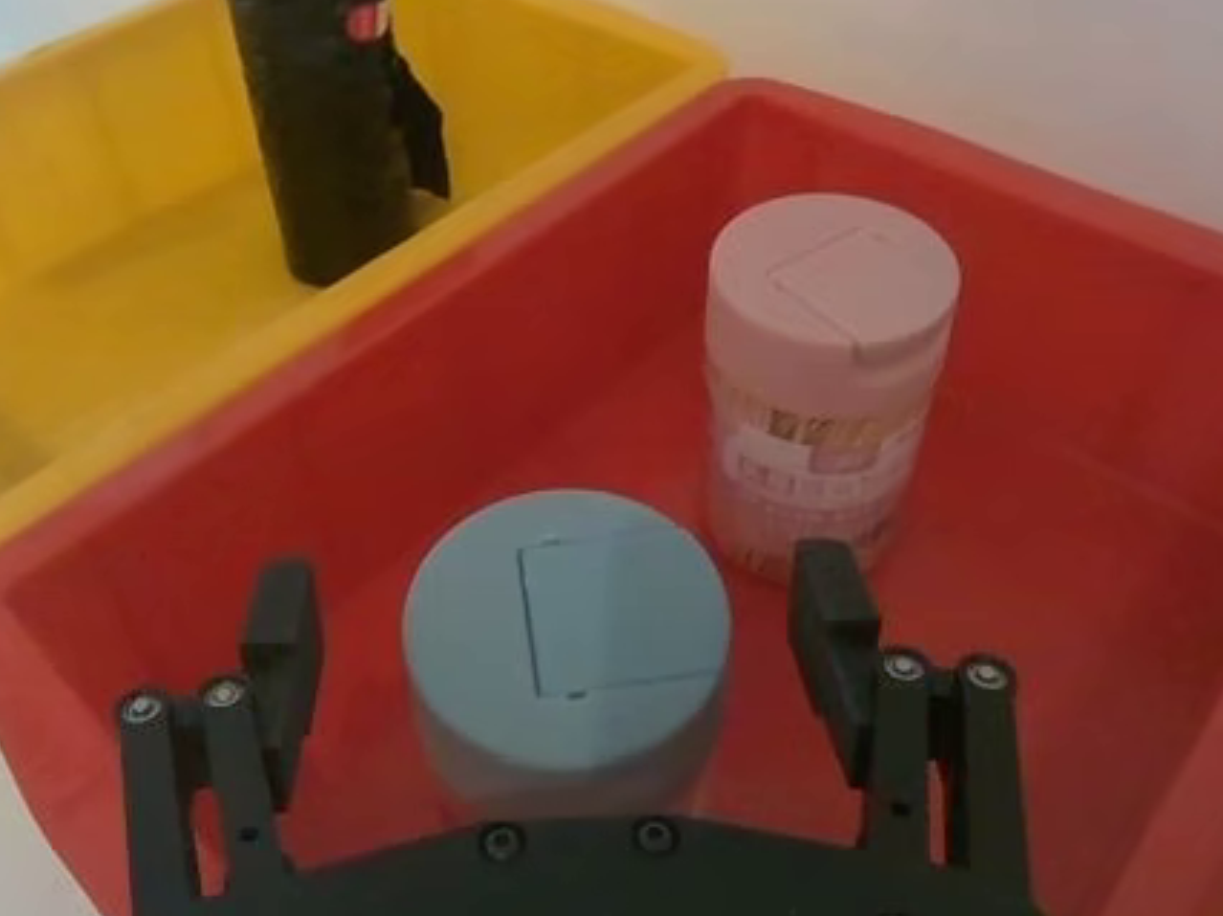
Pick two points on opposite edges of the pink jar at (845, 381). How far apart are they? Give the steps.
Physical size: about 4.5 cm
Endpoints: (707, 381), (937, 381)
Size in the image = 937 - 707 = 230 px
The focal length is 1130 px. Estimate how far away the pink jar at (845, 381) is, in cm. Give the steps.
Distance = focal length * physical size / size in the image = 1130 * 4.5 / 230 = 22.1 cm
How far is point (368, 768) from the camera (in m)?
0.236
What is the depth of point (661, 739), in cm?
15.2
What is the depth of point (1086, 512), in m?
0.270
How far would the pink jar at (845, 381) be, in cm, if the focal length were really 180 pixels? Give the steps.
Distance = focal length * physical size / size in the image = 180 * 4.5 / 230 = 3.5 cm
